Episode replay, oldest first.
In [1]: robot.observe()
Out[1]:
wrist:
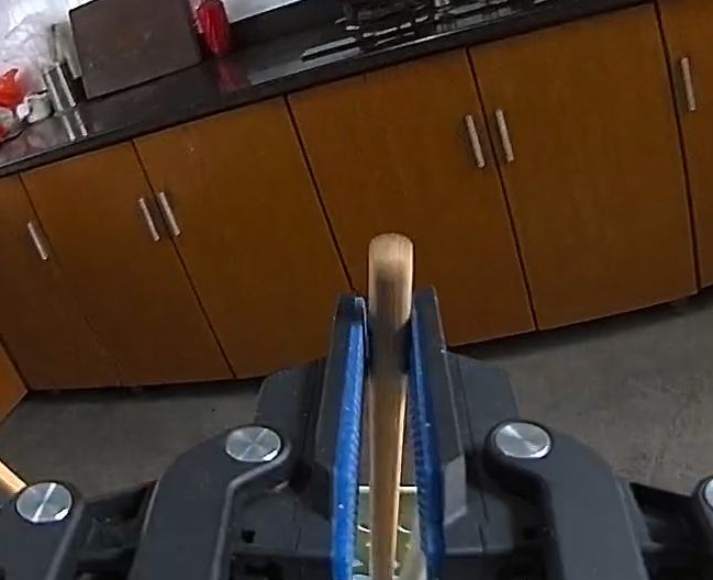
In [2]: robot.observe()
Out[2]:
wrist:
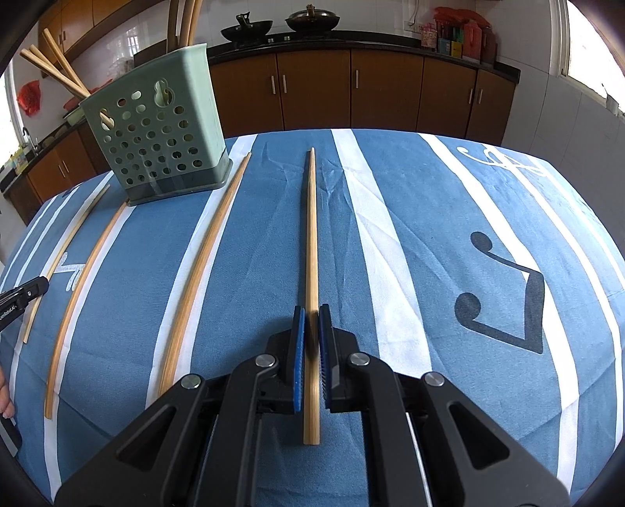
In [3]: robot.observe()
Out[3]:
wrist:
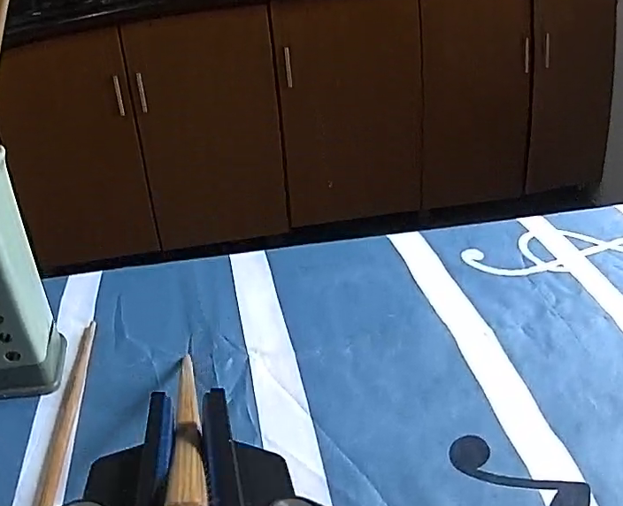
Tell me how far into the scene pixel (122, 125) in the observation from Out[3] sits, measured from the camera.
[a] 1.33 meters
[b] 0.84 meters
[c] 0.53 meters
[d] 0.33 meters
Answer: a
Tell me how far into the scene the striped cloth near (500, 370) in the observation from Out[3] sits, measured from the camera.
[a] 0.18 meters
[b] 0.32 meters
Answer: b
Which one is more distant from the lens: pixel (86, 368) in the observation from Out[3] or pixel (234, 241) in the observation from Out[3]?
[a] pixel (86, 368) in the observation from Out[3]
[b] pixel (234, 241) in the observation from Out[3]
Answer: b
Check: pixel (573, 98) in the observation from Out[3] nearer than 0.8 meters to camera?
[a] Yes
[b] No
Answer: b
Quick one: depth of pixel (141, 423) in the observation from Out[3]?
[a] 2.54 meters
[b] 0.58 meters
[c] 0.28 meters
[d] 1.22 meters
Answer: c
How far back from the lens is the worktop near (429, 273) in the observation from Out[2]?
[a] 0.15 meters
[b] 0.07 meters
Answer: a
